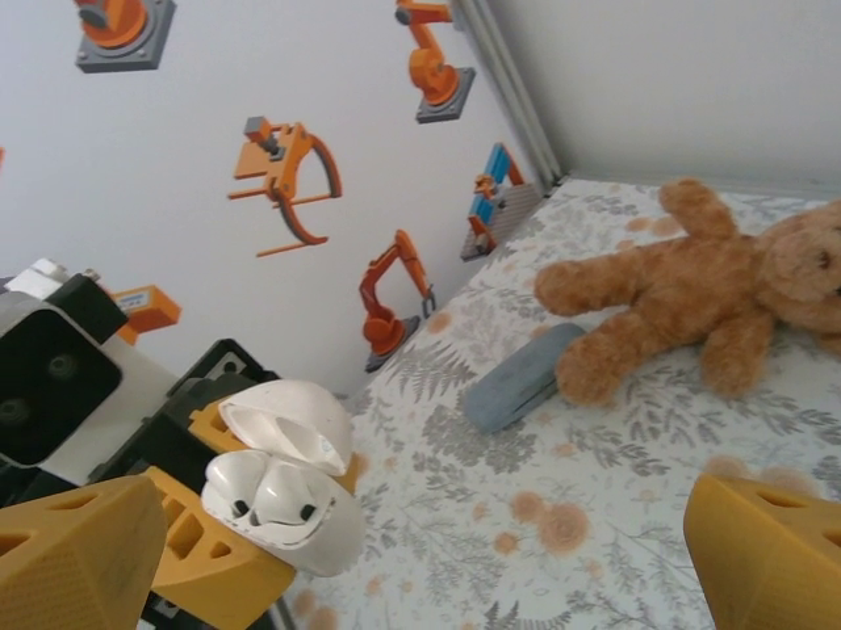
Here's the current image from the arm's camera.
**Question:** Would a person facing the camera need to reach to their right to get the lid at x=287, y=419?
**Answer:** yes

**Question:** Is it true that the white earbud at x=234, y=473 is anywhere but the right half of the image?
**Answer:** yes

